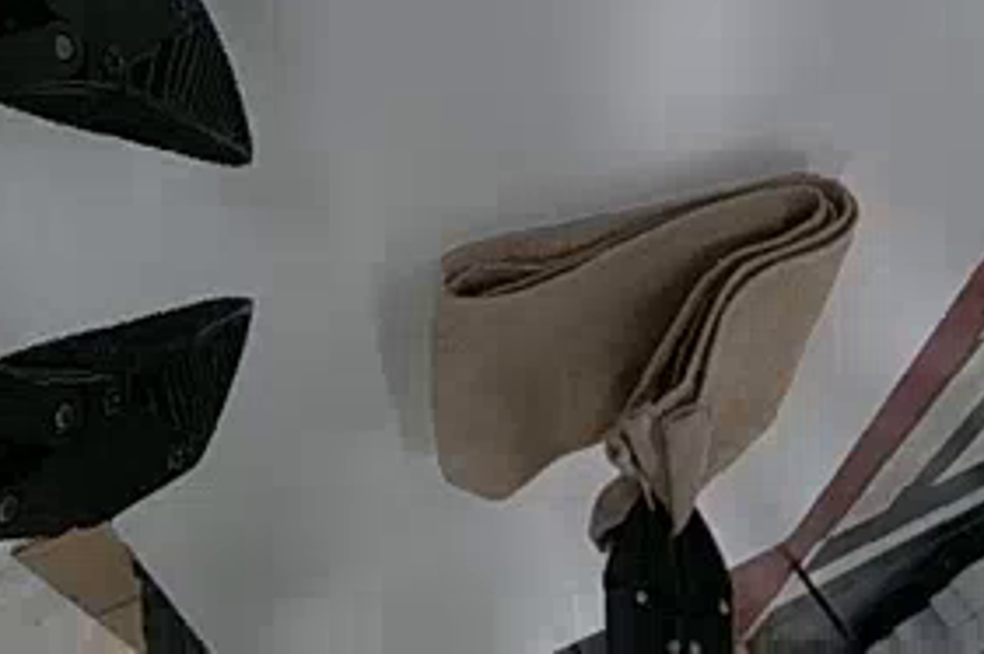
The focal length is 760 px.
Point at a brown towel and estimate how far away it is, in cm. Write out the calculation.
Location: (621, 330)
Endpoints: (623, 214), (686, 515)
Apparent size = sqrt((686 - 623)**2 + (515 - 214)**2) = 308 px
Actual size ~ 14.3 cm
Depth = focal length * actual size / apparent size = 760 * 14.3 / 308 = 35.3 cm
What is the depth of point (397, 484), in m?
0.435
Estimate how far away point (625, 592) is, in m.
0.342
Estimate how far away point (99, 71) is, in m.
0.130
